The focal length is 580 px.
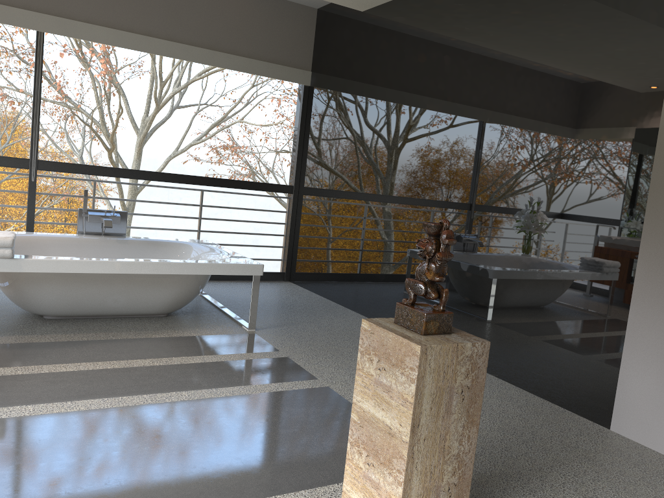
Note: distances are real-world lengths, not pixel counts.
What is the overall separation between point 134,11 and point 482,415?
4.61 m

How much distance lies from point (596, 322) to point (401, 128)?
232 centimetres

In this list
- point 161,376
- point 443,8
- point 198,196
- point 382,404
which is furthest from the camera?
point 198,196

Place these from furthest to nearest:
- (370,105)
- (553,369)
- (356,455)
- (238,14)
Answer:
(238,14) → (370,105) → (553,369) → (356,455)

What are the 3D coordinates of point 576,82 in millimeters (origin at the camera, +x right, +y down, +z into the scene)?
(1426, -938, 3359)

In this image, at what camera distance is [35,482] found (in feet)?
6.63

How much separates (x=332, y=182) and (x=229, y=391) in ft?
10.2

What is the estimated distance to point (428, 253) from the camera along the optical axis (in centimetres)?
189

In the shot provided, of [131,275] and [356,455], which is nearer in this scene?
[356,455]

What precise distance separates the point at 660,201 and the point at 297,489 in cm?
224

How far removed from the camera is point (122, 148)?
6998mm

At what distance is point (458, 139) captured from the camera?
420cm

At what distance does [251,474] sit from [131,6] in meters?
4.60

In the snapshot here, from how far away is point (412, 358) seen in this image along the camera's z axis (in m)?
1.74

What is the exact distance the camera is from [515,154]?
374cm

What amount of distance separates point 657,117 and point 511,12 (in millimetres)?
1331

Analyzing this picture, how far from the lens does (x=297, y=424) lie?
2.73 metres

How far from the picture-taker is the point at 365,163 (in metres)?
5.26

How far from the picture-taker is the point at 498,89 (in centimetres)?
388

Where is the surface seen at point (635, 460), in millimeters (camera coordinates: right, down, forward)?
(1440, 1033, 2731)

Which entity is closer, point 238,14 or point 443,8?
point 443,8

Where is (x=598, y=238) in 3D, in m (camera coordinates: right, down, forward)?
(1.48, -0.03, 3.19)
